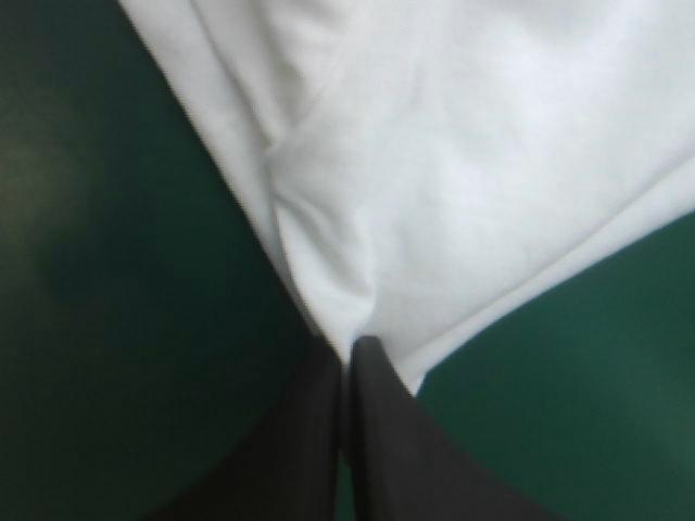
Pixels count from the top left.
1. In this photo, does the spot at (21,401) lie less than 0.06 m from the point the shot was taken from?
no
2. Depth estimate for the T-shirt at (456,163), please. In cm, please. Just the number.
11.8
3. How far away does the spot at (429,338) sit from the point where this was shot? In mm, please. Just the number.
128
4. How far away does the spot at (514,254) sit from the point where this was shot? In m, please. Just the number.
0.124
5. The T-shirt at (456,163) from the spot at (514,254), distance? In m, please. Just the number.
0.026
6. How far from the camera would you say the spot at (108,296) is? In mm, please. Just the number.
116
